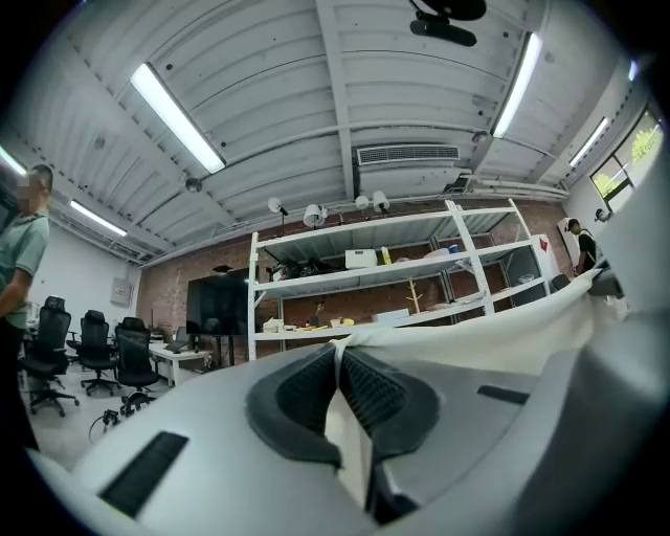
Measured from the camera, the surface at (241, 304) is 146 cm away.
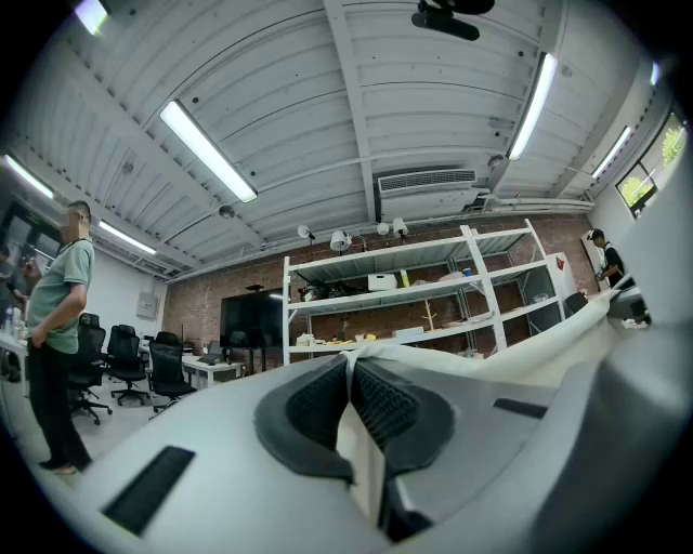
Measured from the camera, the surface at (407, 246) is 149 cm away.
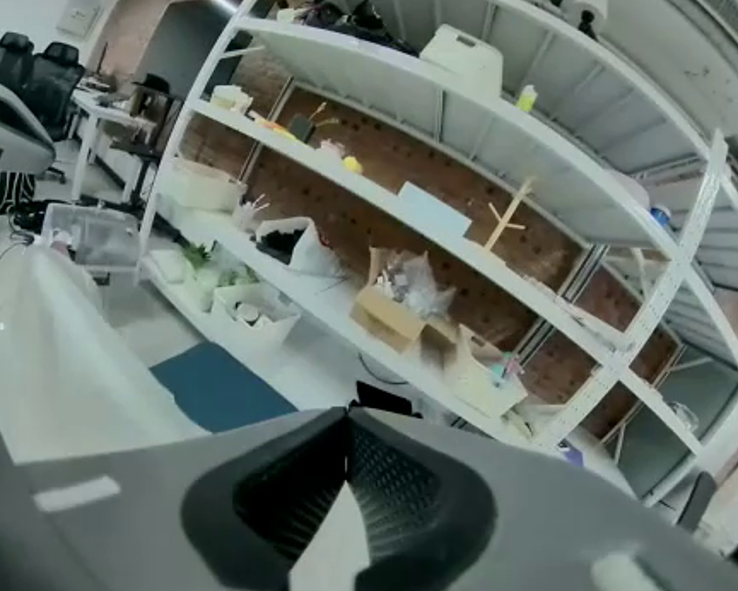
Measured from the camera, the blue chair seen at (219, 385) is 58 cm away.
